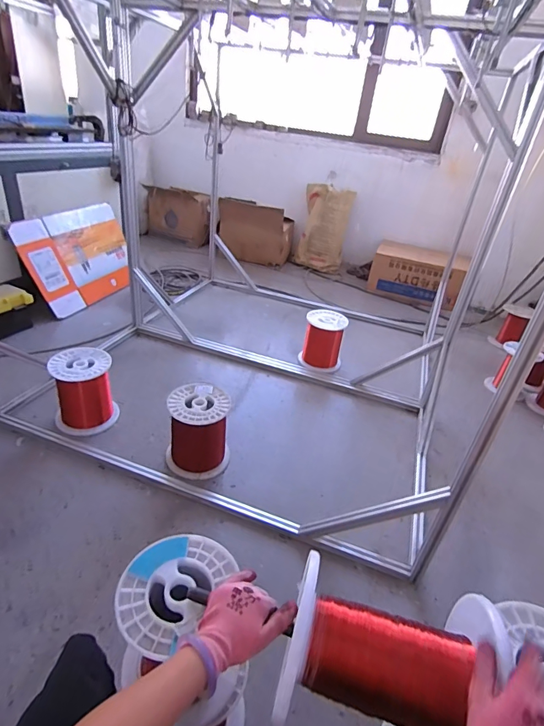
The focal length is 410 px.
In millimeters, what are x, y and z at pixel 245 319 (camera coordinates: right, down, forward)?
(-143, -240, 2235)

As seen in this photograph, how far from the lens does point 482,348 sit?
2395mm

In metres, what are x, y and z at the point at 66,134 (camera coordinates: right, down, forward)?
(-1.072, -1.192, 2.124)

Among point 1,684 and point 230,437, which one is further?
point 230,437

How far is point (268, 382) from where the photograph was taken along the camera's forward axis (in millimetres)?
1775

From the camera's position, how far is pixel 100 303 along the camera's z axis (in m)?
2.229

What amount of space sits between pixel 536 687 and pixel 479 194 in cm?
204.5

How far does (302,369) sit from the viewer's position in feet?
6.167

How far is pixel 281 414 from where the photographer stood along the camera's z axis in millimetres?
1623

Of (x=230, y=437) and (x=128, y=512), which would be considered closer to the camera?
(x=128, y=512)

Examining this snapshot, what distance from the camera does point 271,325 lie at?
221.7 centimetres

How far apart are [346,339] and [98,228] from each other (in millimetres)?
1548

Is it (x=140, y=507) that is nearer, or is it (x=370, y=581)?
(x=370, y=581)

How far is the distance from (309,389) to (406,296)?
4.318 feet

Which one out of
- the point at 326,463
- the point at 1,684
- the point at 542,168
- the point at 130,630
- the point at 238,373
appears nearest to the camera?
the point at 130,630

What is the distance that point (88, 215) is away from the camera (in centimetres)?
227.2

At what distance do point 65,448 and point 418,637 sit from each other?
47.80 inches

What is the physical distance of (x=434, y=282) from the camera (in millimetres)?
2581

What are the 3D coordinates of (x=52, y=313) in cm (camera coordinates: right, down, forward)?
(-108.7, -24.4, 201.9)

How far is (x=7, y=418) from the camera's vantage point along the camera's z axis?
1409 millimetres

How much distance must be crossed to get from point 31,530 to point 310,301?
1.957 m

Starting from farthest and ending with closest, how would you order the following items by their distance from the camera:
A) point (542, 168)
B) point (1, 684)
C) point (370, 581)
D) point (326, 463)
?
point (542, 168) > point (326, 463) > point (370, 581) > point (1, 684)

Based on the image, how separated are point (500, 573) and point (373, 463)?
47.6cm
